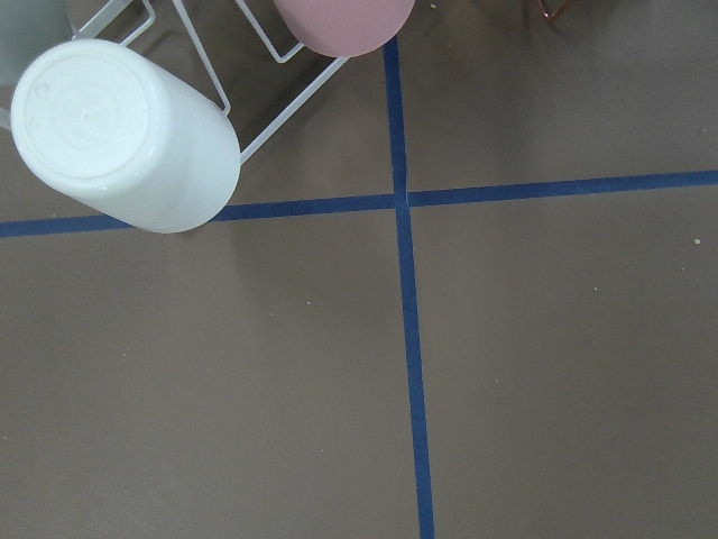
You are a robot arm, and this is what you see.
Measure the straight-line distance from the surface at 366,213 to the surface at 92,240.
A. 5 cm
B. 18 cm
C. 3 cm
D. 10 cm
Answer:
B.
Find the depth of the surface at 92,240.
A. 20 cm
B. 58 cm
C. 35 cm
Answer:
C.
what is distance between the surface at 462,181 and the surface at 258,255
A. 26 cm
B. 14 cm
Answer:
B.
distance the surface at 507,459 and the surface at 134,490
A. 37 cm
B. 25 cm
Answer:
B.
